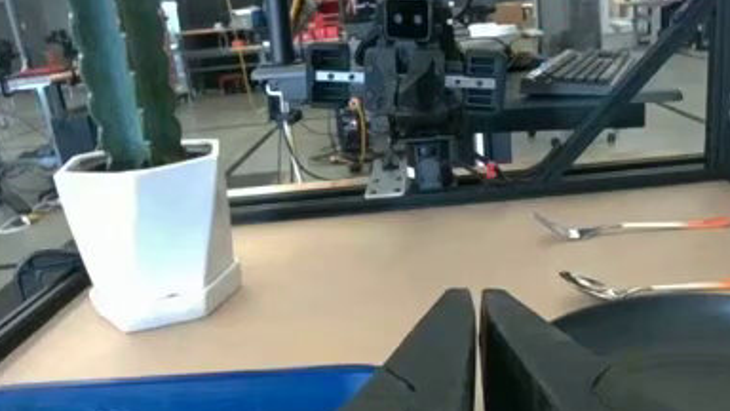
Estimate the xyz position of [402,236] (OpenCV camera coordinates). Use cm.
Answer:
(4.4, 3.6, 70.5)

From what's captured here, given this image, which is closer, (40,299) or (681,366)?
(681,366)

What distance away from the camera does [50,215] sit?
169.29 inches

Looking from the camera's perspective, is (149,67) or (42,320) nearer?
(149,67)

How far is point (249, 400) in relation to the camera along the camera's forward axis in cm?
41.1

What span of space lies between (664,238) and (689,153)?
0.26 metres

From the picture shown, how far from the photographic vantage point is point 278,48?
132.3cm

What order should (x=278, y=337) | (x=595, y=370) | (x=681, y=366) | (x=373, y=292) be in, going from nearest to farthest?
(x=595, y=370)
(x=681, y=366)
(x=278, y=337)
(x=373, y=292)

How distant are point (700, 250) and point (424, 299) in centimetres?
27.7

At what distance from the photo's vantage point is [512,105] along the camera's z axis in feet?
3.69

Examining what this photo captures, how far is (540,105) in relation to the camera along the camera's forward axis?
3.556 feet

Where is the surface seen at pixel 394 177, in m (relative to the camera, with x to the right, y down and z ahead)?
(0.042, -0.038, 0.847)

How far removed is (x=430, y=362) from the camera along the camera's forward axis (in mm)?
74

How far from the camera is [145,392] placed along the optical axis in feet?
1.39

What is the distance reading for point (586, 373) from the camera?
70 millimetres

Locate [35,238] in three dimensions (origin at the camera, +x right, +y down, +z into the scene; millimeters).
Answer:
(-1983, 202, 3897)

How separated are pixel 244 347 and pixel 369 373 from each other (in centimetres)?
15.1

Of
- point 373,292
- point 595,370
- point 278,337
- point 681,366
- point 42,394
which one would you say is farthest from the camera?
point 373,292

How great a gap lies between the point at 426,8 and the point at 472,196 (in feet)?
0.94

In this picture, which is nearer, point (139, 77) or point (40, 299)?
point (139, 77)

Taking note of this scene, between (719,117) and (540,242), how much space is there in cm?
31.3

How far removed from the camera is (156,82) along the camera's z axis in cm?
54.7

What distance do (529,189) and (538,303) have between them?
0.957 feet
